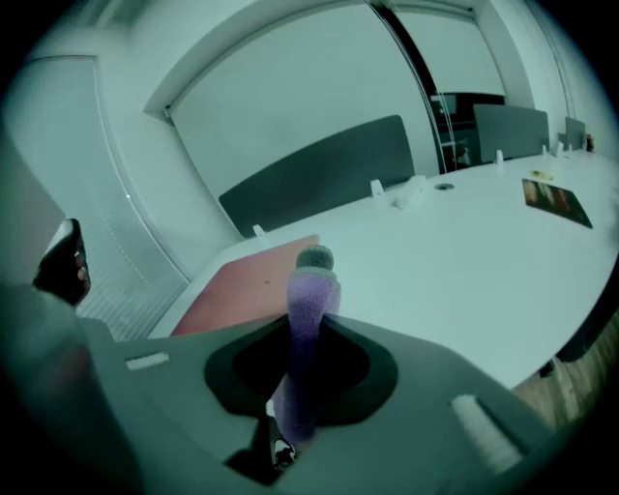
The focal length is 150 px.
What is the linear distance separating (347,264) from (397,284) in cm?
11.3

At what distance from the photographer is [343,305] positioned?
0.231 m

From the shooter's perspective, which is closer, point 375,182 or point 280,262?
point 280,262

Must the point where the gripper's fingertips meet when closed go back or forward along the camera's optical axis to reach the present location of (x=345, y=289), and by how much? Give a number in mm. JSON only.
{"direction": "forward", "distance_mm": 150}

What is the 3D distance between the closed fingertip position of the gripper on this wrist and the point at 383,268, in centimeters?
21.3

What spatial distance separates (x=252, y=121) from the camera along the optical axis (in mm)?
579

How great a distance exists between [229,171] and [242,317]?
0.779m

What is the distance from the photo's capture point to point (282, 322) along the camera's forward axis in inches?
3.41

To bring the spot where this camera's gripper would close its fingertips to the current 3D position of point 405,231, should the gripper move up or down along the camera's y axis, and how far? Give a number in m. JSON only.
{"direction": "up", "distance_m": 0.084}

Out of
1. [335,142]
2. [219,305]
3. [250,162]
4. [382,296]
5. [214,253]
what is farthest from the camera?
[214,253]

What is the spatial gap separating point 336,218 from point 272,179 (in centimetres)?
29.7

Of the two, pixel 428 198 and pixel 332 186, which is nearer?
pixel 428 198

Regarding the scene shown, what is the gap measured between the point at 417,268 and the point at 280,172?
0.534 metres

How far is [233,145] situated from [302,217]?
1.814ft

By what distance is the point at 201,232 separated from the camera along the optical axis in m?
0.755

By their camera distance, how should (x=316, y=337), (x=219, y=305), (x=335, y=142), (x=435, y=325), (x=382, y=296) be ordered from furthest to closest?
(x=335, y=142) → (x=219, y=305) → (x=382, y=296) → (x=435, y=325) → (x=316, y=337)

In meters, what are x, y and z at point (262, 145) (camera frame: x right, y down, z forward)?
(-0.228, -0.501, 0.642)

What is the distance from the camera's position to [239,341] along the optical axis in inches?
2.29

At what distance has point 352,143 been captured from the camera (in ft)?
1.456

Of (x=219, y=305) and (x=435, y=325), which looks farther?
(x=219, y=305)

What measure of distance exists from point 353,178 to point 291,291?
53.9cm

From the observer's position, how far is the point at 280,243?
53.7 cm

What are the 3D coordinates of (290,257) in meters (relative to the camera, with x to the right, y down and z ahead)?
(-0.049, 0.038, 0.417)

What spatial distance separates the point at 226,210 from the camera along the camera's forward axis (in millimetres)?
644

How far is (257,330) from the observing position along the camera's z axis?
72mm

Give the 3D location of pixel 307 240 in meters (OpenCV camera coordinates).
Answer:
(-0.002, -0.013, 0.461)

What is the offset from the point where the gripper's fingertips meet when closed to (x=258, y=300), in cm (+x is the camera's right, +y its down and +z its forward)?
(-10.7, 7.7, 21.4)
